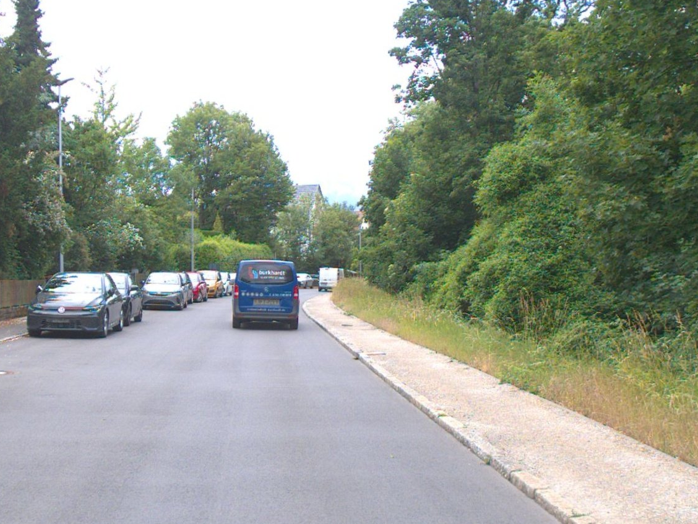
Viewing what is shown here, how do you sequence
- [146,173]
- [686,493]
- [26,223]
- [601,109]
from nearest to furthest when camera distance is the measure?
1. [686,493]
2. [601,109]
3. [26,223]
4. [146,173]

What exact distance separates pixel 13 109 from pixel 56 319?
687 cm

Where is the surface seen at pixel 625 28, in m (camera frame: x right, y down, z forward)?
(4.10, -3.30, 15.19)

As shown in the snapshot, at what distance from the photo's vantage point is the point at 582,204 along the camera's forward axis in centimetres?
1494

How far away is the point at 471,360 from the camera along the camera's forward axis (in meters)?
16.4

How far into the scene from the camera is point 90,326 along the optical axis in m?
22.1

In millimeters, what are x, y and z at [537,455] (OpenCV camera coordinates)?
(1566, 1542, 8467)

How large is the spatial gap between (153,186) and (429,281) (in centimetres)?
2955

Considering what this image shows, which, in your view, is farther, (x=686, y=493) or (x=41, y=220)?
(x=41, y=220)

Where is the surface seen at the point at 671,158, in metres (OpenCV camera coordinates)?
(4.67, -1.43, 14.92)

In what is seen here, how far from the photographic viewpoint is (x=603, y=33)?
603 inches

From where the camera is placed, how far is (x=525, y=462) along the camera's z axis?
8.27m

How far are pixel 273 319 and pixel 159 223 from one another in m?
34.4

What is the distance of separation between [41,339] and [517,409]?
1409 centimetres

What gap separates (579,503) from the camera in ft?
21.9

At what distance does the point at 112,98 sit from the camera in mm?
66335

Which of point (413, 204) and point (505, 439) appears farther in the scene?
point (413, 204)

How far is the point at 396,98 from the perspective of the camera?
41.3 m

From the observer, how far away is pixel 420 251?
40461mm

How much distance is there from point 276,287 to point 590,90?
12499mm

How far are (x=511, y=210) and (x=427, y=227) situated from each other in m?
12.7

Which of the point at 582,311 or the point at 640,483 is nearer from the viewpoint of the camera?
the point at 640,483

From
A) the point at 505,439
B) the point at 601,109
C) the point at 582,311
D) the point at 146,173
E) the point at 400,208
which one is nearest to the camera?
the point at 505,439
